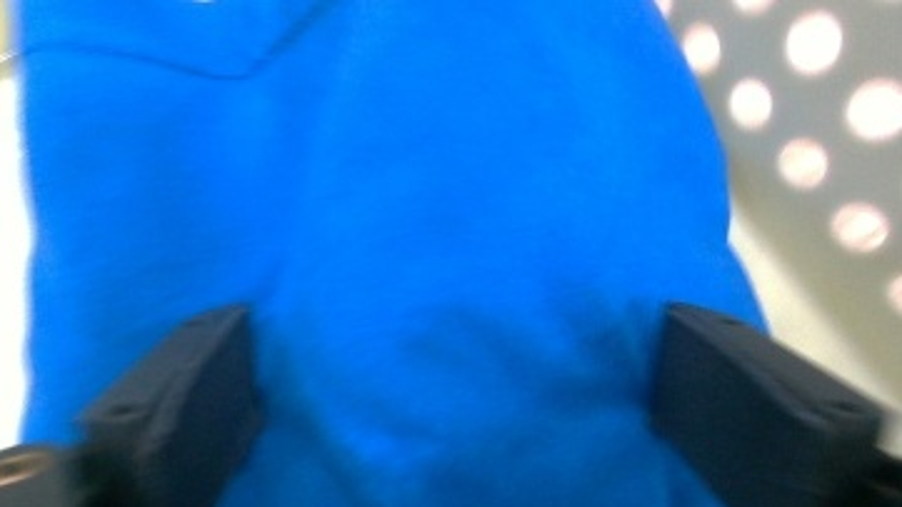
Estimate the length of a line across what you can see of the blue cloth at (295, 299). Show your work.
Real span ≈ 12.0 cm
Opposite edges: (33, 299), (750, 299)
Span in the image = 750 − 33 = 717 px
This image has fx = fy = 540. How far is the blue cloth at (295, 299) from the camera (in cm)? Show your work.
Depth = focal length × real span / span in the image = 540 × 12.0 / 717 = 9.0 cm
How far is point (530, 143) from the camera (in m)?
0.090
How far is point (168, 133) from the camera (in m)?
0.093
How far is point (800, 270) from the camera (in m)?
0.113
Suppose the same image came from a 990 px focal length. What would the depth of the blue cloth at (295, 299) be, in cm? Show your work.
Depth = focal length × real span / span in the image = 990 × 12.0 / 717 = 16.6 cm
